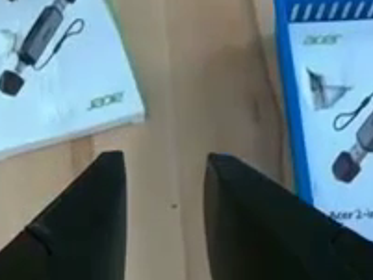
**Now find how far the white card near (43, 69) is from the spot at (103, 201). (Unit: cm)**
24.3cm

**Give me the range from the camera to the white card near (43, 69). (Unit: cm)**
31.4cm

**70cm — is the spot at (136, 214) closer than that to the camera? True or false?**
True

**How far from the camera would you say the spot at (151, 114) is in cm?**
32.8cm

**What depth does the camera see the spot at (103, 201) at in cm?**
8.4cm

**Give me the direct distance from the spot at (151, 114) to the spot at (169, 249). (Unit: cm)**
7.2cm

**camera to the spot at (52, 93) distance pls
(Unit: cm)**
31.1cm

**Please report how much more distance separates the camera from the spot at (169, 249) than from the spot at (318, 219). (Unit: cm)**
22.4cm

